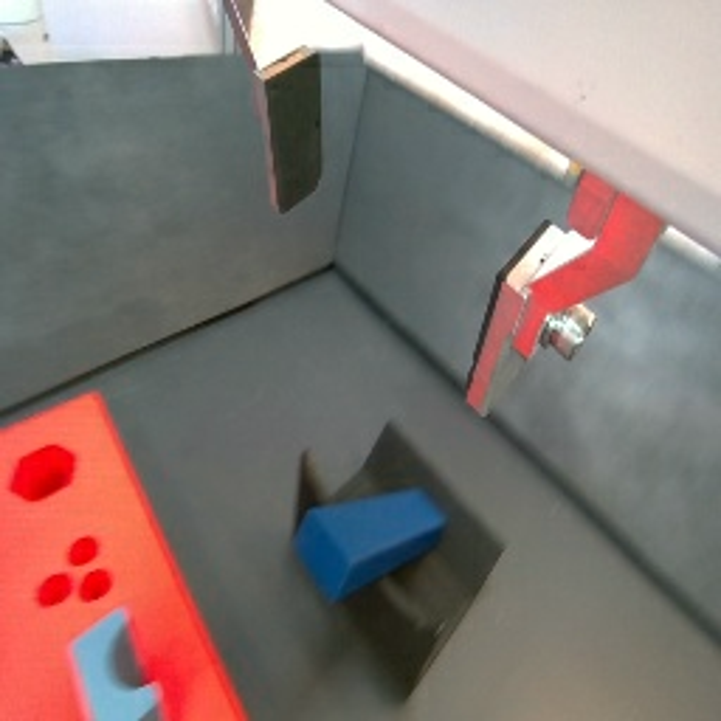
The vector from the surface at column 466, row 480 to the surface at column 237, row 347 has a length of 9.8 inches.
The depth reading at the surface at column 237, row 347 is 18.1 inches.
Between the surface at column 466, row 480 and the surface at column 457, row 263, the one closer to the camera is the surface at column 466, row 480.
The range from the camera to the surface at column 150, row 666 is 9.0 inches.
